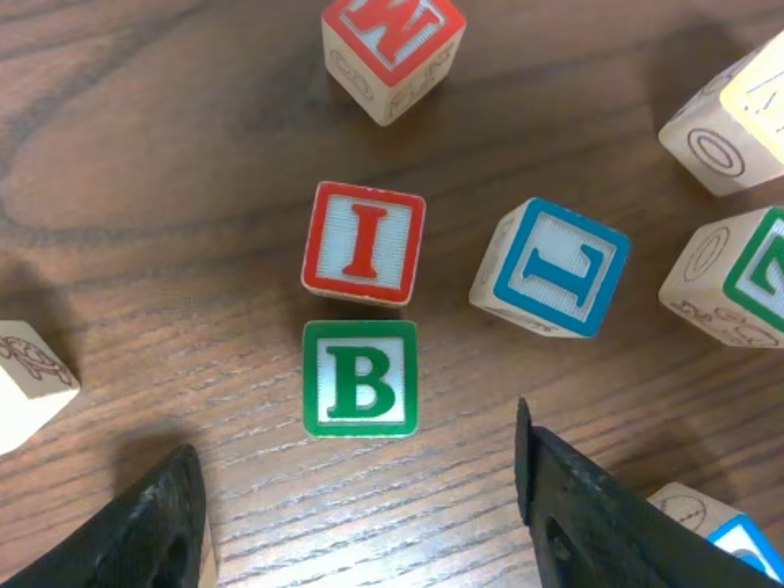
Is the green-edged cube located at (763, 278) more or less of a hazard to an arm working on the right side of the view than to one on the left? more
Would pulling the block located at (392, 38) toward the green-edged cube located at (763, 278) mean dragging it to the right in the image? yes
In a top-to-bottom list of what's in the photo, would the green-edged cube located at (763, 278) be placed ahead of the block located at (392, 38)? no
